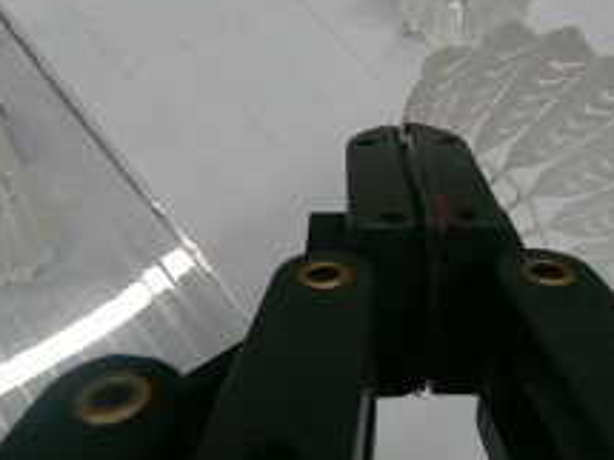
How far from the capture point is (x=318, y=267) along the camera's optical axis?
8.3cm

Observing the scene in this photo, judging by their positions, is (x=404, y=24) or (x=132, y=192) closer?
(x=132, y=192)

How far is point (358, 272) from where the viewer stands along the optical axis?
0.081 metres

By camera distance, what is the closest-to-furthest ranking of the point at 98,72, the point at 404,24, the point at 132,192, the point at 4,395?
1. the point at 4,395
2. the point at 132,192
3. the point at 98,72
4. the point at 404,24

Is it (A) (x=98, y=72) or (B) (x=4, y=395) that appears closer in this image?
(B) (x=4, y=395)

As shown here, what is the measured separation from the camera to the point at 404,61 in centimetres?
29.1

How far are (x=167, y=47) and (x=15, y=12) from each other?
0.070 metres

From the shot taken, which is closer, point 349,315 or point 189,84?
point 349,315

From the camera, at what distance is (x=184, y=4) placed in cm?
29.8

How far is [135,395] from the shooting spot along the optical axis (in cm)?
6.4

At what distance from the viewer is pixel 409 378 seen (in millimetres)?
91

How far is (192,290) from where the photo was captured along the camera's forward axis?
238 mm

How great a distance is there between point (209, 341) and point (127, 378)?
0.166m

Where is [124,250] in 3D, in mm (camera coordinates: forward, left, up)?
(243, 68, -7)

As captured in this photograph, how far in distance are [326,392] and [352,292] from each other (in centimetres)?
1.8

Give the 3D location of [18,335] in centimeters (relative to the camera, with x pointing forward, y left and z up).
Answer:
(22.8, 10.0, -3.7)

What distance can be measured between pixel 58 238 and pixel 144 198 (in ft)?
0.113

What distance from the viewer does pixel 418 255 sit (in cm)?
8.9

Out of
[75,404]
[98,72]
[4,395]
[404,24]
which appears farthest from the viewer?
[404,24]

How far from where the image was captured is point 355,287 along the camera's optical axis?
78mm

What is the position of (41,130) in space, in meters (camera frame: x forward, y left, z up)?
(0.264, 0.107, 0.041)

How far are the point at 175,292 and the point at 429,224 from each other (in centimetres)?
16.3

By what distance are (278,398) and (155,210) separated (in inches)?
7.88
